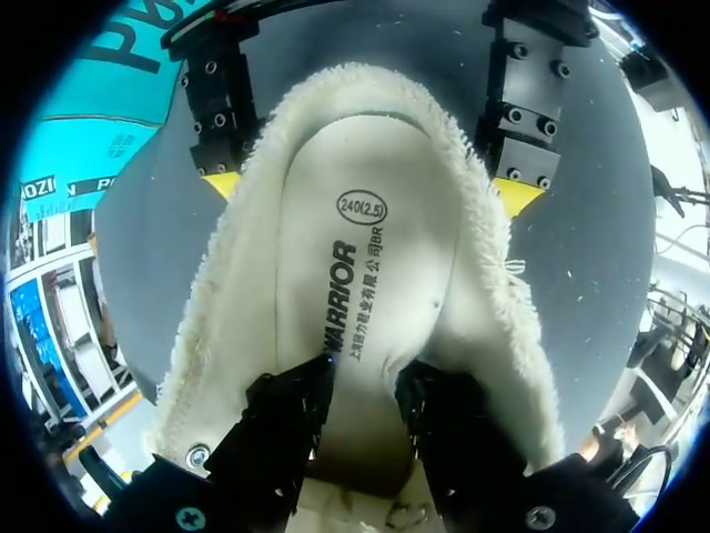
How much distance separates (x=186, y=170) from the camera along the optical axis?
0.12 meters

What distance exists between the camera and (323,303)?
9.2 cm

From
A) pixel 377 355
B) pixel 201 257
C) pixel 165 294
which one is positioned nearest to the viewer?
pixel 377 355

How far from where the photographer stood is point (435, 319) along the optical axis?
0.09 metres

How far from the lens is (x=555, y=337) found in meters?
0.10

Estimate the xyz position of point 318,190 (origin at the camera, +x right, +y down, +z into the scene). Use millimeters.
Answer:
(-16, -30, 80)

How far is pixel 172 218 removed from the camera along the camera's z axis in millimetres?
127

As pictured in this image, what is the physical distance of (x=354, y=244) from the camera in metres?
0.08

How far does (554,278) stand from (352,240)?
0.10 metres

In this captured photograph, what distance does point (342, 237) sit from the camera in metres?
0.08

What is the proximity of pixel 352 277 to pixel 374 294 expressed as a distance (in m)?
0.01

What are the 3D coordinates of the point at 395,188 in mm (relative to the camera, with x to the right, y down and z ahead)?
(12, -29, 76)

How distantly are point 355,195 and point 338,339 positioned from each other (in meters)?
0.06

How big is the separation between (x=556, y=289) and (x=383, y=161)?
0.345ft

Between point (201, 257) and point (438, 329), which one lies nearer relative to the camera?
point (438, 329)

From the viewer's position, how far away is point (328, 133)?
7.3 cm

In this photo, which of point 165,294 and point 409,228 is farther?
point 165,294

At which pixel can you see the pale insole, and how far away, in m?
[366, 257], 0.085 m
